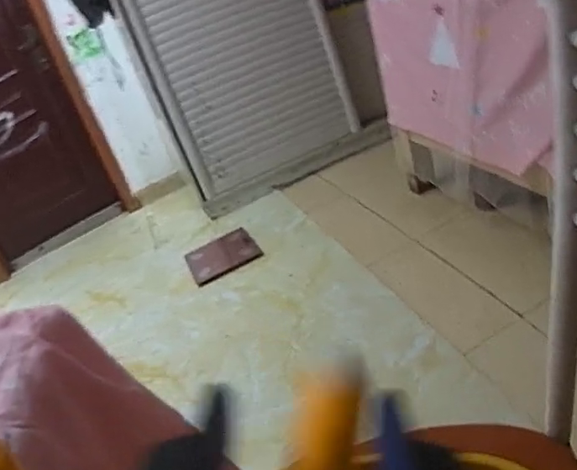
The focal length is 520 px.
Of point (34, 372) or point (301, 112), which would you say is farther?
point (301, 112)

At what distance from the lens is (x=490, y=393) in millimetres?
1013

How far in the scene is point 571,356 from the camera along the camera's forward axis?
0.416 m

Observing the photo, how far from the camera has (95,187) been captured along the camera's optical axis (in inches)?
102.29

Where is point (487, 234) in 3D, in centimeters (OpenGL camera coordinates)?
(60.1, 1.0, -148.9)

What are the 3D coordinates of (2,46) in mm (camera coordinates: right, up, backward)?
(-1425, 970, -2186)

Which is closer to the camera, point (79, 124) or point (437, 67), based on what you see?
point (437, 67)

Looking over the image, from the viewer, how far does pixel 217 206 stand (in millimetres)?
2201

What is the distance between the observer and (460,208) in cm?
165.9

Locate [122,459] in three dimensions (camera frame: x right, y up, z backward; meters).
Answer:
(-0.109, -0.143, -0.301)

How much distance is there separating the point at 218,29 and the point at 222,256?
0.889 m

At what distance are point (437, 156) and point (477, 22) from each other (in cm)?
49.4

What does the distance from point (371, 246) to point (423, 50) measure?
635 millimetres

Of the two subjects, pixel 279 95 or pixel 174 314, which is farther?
pixel 279 95

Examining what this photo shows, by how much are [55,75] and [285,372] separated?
1.952m

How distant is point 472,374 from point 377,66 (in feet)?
5.237

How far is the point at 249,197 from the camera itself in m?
2.222

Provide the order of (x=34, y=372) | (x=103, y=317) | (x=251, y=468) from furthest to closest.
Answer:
(x=103, y=317)
(x=251, y=468)
(x=34, y=372)

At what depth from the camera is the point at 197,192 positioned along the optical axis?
2.175 m

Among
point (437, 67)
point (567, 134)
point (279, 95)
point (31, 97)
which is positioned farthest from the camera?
point (31, 97)

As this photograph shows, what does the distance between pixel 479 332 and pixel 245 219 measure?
116.0 cm

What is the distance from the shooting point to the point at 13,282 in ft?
7.978

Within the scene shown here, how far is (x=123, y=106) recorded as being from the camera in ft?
8.098
